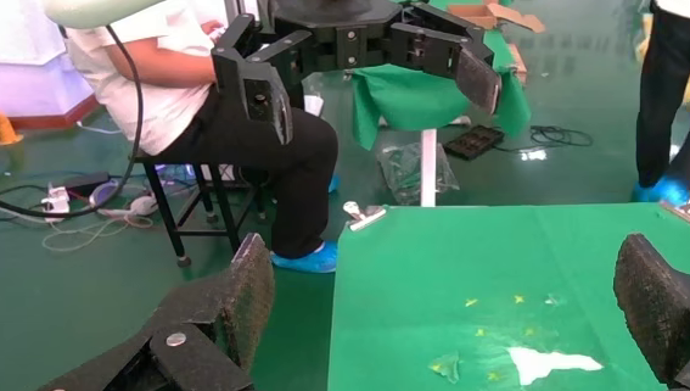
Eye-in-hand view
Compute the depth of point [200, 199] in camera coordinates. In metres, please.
Point [200, 199] sits about 2.254 metres away.
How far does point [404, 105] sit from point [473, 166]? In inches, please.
Roughly 31.3 inches in a straight line.
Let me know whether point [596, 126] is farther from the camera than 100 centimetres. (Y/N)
Y
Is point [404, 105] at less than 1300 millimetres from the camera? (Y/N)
N
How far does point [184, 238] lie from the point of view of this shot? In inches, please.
Looks like 83.3 inches.
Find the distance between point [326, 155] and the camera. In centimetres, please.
The depth is 142.5 centimetres.
